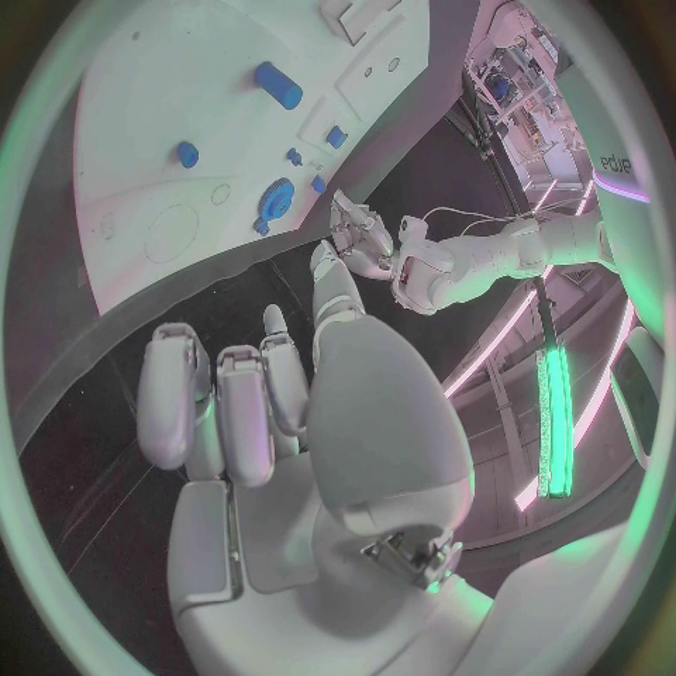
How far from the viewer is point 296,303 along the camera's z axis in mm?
931

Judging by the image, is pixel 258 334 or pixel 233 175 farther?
pixel 258 334

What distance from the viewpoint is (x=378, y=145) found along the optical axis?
1.156 ft

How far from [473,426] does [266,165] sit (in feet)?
9.795

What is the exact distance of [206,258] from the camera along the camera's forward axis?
8.88 inches

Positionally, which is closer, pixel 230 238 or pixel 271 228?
pixel 230 238

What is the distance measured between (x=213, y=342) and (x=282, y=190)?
0.617 m

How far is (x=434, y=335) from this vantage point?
1.168m

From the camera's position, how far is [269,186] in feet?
0.729

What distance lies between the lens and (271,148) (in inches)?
6.59

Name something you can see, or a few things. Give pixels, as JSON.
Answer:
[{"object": "board", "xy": [183, 85]}]

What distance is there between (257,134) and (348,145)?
207 millimetres

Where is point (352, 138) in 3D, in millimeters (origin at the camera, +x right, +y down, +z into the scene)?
(36, -276, 260)

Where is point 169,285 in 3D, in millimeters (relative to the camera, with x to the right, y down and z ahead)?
(-214, -56, 193)

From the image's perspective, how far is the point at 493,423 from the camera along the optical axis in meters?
1.943

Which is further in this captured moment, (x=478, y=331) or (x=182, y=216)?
(x=478, y=331)

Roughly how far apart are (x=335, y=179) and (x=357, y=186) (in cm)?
17.4

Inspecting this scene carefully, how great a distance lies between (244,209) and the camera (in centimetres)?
21.7
